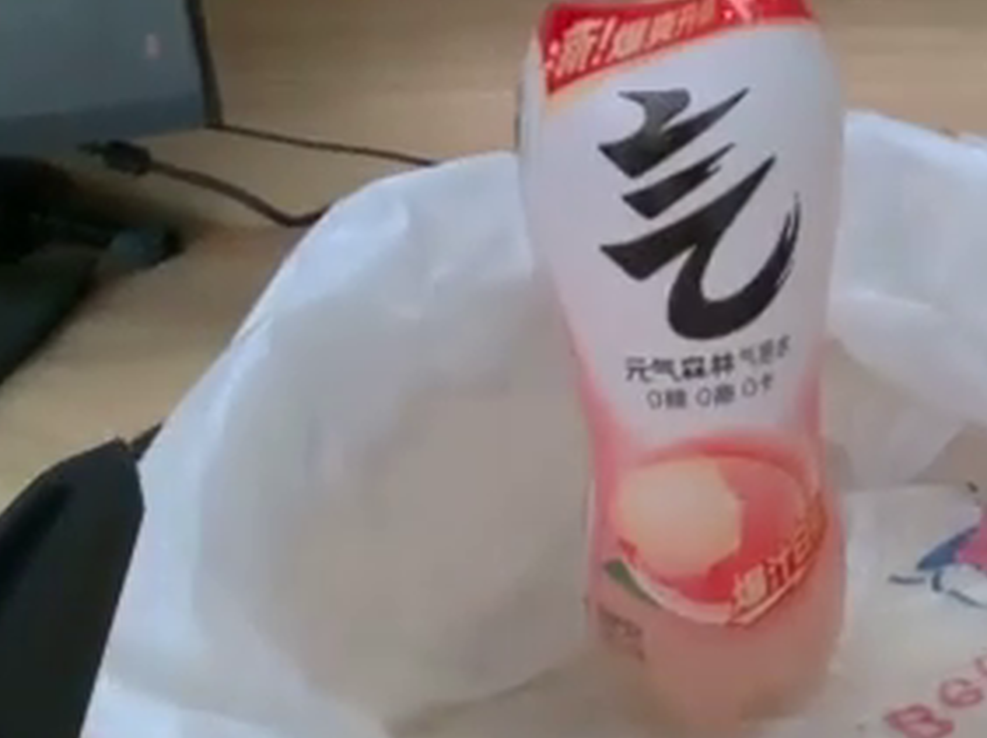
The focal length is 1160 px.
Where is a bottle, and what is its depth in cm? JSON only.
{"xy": [677, 89], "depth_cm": 20.8}
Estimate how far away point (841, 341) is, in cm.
35.5
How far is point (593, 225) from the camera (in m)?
0.225
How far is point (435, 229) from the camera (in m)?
0.287
